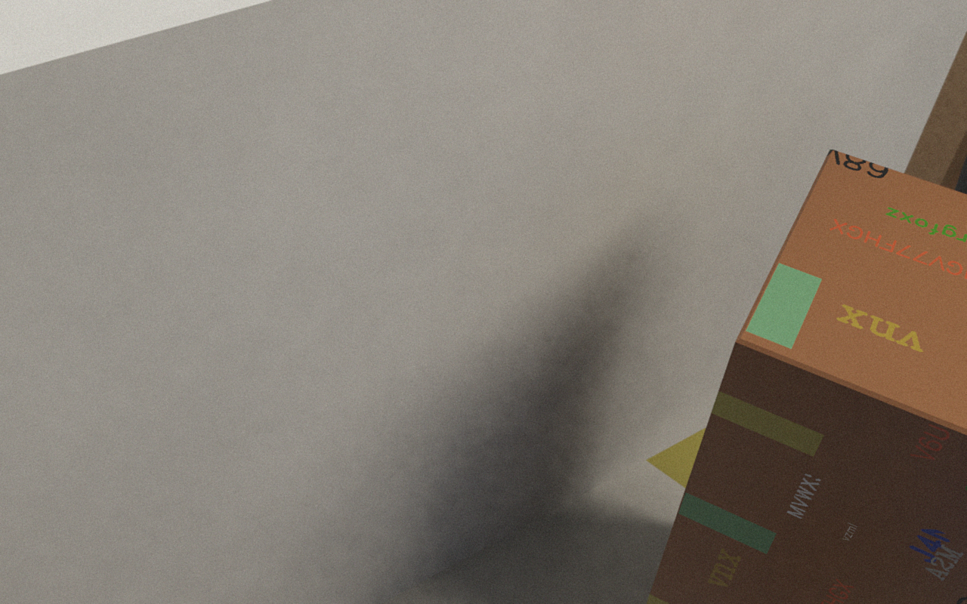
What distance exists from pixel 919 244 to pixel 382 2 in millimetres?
137

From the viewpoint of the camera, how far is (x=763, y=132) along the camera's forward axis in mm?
316

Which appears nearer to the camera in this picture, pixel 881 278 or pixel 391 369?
pixel 881 278

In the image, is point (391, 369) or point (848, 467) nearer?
point (848, 467)

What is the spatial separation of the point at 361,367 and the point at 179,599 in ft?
0.30

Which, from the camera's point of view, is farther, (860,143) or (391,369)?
(860,143)

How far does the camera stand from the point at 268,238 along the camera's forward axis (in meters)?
0.23

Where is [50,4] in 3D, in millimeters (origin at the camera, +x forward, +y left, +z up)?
(188, 78, 54)

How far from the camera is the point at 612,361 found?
1.176ft

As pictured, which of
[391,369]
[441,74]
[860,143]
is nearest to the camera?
[441,74]

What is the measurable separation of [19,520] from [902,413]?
20.0 cm

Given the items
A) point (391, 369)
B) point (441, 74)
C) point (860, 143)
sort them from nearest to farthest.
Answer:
point (441, 74)
point (391, 369)
point (860, 143)

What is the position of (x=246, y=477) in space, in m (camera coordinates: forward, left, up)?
(0.286, 0.065, -0.048)

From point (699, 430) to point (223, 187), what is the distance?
28.1 cm

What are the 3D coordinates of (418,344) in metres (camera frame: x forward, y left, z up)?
(0.289, 0.018, -0.012)

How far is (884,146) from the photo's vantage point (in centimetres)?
36.5

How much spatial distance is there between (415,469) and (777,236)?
14.9cm

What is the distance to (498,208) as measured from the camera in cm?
26.9

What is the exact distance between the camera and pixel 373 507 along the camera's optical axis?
0.33 metres

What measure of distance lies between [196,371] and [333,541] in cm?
10.8

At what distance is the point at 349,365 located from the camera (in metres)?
0.28

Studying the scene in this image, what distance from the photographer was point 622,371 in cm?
36.8

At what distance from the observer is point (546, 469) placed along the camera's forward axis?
0.39 metres
